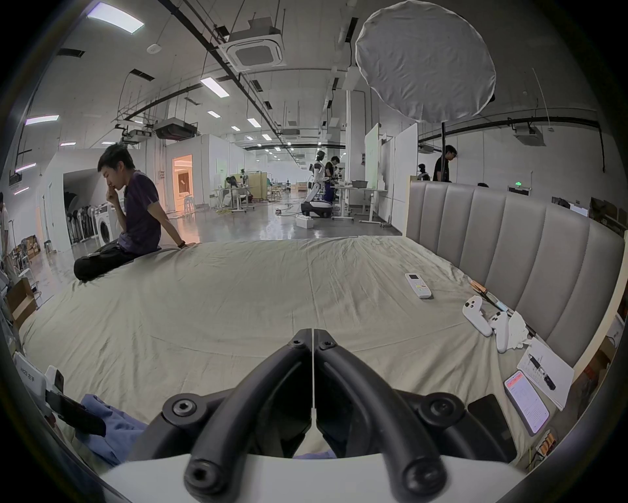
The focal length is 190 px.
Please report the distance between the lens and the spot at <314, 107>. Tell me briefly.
Approximately 17.5 ft.
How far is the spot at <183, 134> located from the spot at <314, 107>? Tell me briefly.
Roughly 15.8 ft.
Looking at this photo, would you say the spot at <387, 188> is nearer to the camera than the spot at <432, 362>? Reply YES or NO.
NO
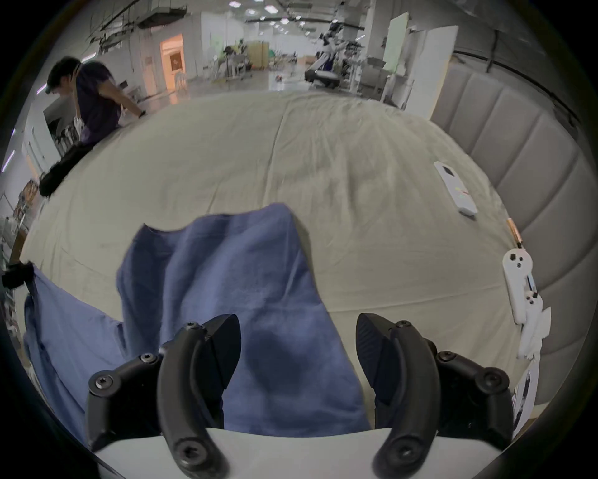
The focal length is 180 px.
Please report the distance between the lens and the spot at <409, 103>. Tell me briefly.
Approximately 6.4 ft.
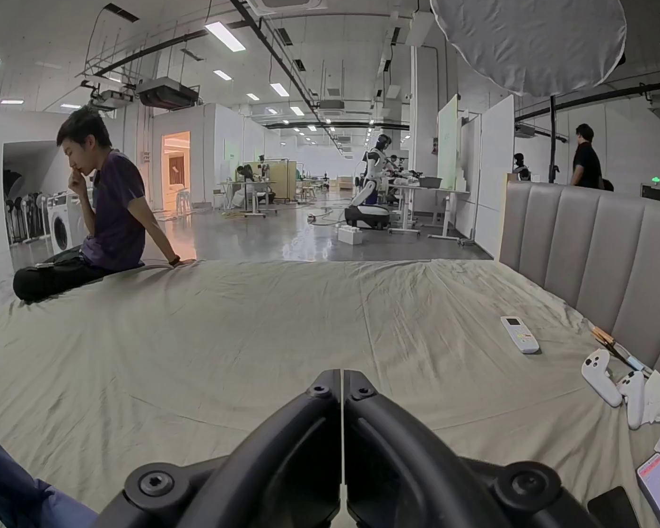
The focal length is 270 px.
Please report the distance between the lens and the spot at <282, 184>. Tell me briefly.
Approximately 19.9 ft.
